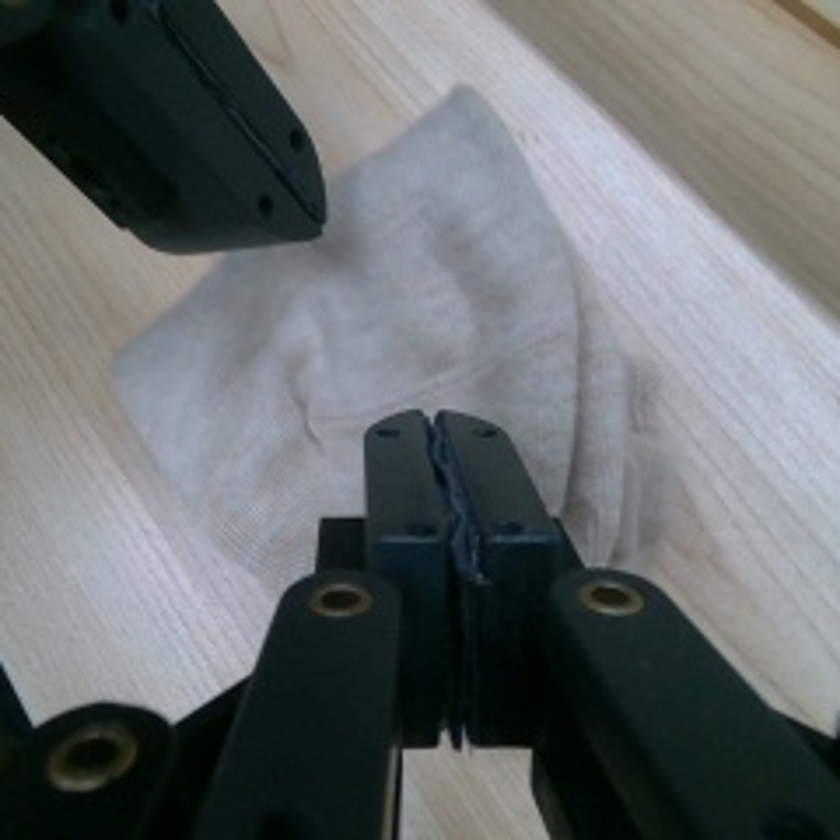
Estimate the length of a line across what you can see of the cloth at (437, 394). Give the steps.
True size: about 9.2 cm
Edges: (219, 548), (597, 282)
Apparent size = sqrt((597 - 219)^2 + (548 - 282)^2) = 462 px
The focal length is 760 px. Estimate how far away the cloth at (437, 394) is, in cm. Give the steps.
Distance = focal length * true size / apparent size = 760 * 9.2 / 462 = 15.1 cm
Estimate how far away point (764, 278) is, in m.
0.15
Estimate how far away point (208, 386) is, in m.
0.16
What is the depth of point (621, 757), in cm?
5.0
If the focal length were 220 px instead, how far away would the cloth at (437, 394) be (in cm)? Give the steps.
Distance = focal length * true size / apparent size = 220 * 9.2 / 462 = 4.4 cm
